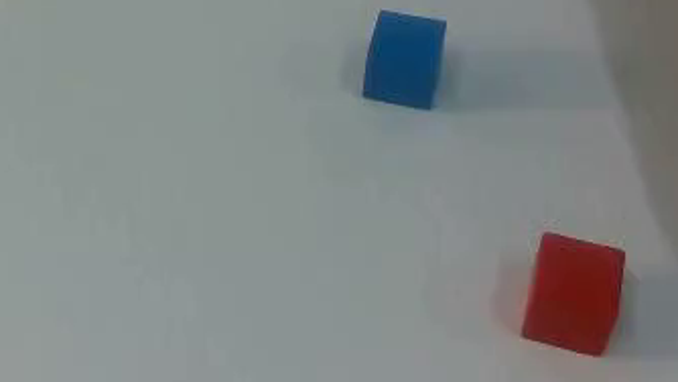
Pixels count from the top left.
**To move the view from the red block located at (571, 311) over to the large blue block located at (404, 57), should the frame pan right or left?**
left

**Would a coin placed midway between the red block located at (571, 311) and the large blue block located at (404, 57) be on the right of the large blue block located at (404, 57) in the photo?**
yes

